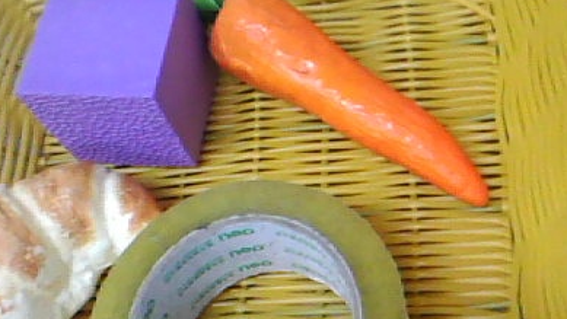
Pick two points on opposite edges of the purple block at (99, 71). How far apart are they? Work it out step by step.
Physical size ~ 8.2 cm
Endpoints: (22, 71), (212, 71)
Size in pixels = 212 - 22 = 190 px
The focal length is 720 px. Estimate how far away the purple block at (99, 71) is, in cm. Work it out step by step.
Distance from the camera = focal length * physical size / size in pixels = 720 * 8.2 / 190 = 31.1 cm
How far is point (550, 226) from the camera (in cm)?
26.1
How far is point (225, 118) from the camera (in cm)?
34.0
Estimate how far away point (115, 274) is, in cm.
26.4
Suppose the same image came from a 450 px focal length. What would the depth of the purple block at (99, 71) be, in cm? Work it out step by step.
Distance from the camera = focal length * physical size / size in pixels = 450 * 8.2 / 190 = 19.4 cm
